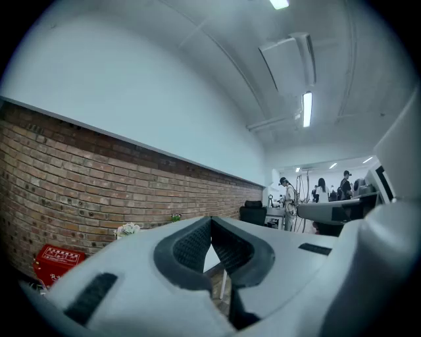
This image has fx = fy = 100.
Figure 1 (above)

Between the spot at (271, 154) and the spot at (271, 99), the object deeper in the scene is the spot at (271, 154).
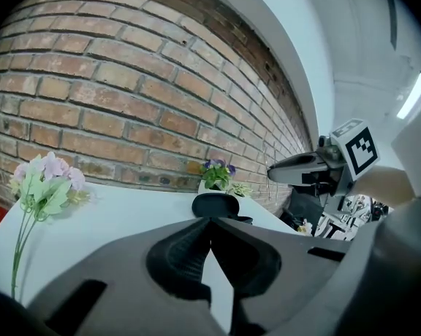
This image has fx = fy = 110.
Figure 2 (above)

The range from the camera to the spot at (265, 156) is 0.59 m.
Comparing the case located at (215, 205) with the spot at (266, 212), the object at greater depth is the spot at (266, 212).
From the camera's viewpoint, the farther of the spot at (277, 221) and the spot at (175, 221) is the spot at (277, 221).
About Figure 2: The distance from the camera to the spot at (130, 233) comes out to 0.16 m.
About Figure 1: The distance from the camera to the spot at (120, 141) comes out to 0.62 m.
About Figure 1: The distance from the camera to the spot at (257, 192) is 2.90 m.
